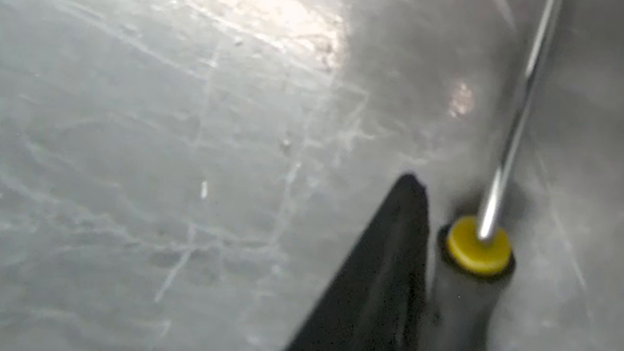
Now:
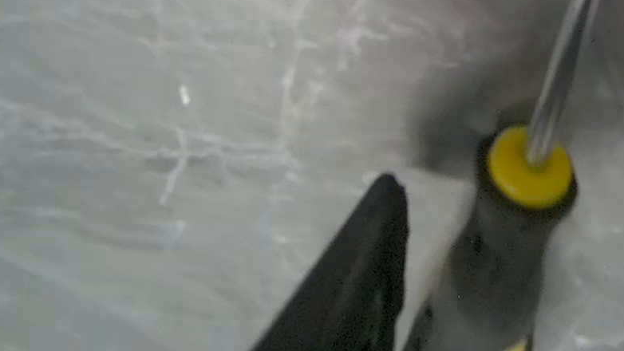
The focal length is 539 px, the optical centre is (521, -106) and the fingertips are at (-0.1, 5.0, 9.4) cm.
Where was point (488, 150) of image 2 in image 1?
[447, 234]
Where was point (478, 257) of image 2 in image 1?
[437, 328]
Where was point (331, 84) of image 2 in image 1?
[325, 179]
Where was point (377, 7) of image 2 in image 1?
[370, 112]
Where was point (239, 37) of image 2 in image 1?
[261, 136]
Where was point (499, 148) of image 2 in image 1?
[456, 231]
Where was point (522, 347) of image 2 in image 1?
out of view
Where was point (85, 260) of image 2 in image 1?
out of view
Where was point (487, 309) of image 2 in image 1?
out of view
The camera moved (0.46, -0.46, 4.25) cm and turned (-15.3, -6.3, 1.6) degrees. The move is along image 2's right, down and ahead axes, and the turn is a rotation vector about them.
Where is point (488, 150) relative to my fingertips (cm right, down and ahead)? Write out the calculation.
Same point in image 1: (447, 234)
Lens distortion: small
Corrected for the turn = (447, 234) rotated by (15.3, 6.3, -1.6) degrees = (519, 57)
Shift in y = 57 − 150 = -93 px
Pixels from centre = 57 − (-106) = 163 px
Depth = (focal length × move down − pixels from centre × move ahead) ÷ shift = (539 × (-0.46) − 163 × 4.25) ÷ (-93) = (-247.94 − 692.75) ÷ (-93) = -940.69 ÷ (-93) = 10.1 cm
Right of the camera ≈ -0.6 cm
Down from the camera ≈ 4.5 cm
From the fingertips = (right, down, depth) − fingertips = (-0.6, 4.5, 10.1) − (-0.1, 5.0, 9.4) = (-0.5, -0.5, 0.7) cm
Would closing now pinch that exact spot? maybe
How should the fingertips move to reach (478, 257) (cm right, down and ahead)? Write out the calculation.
Same point in image 1: (437, 328)
Lens distortion: small
Corrected for the turn = (437, 328) rotated by (15.3, 6.3, -1.6) degrees = (514, 127)
Shift in y = 127 − 257 = -130 px
Pixels from centre = 127 − (-106) = 233 px
Depth = (focal length × move down − pixels from centre × move ahead) ÷ shift = (539 × (-0.46) − 233 × 4.25) ÷ (-130) = (-247.94 − 990.25) ÷ (-130) = -1238.19 ÷ (-130) = 9.5 cm
Right of the camera ≈ -0.8 cm
Down from the camera ≈ 6.1 cm
From the fingertips = (right, down, depth) − fingertips = (-0.8, 6.1, 9.5) − (-0.1, 5.0, 9.4) = (-0.7, 1.1, 0.1) cm
Would closing now pinch that exact spot? yes
